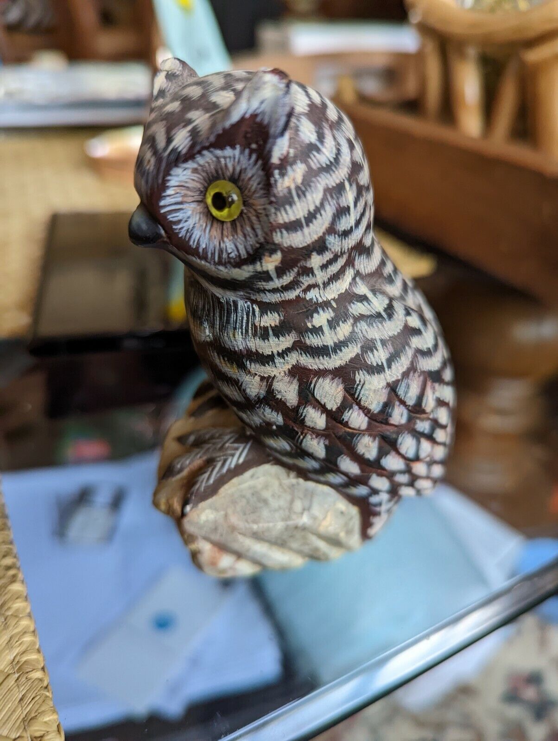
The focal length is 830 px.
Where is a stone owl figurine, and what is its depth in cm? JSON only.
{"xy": [293, 281], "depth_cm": 12.5}
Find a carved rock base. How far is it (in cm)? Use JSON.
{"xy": [247, 498], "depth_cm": 15.1}
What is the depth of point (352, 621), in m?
0.177
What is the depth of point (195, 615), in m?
0.176
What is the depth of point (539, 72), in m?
0.171
